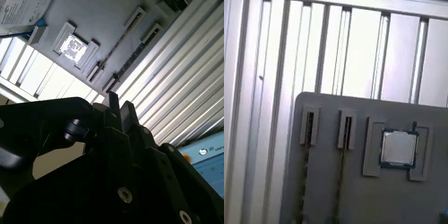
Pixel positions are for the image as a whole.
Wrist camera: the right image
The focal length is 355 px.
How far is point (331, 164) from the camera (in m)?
0.355
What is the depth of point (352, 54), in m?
0.356
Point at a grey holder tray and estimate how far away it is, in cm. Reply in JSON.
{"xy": [322, 113], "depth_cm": 35.0}
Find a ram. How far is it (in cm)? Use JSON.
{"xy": [340, 181], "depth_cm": 35.4}
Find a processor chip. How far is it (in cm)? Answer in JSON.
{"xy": [399, 150], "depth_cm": 34.6}
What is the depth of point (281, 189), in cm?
36.6
